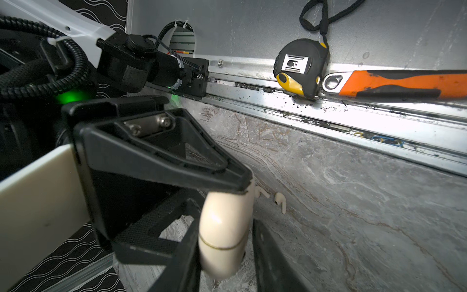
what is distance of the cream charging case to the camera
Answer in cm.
Around 6.9 centimetres.
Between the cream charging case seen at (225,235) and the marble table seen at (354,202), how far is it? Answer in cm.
Around 21.5 centimetres.
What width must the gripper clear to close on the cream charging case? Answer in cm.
Around 2.3 centimetres.
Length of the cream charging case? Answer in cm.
Around 3.8 centimetres.
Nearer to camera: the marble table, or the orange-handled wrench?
The orange-handled wrench.
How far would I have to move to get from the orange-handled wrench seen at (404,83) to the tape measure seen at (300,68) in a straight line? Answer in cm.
Around 9.9 centimetres.
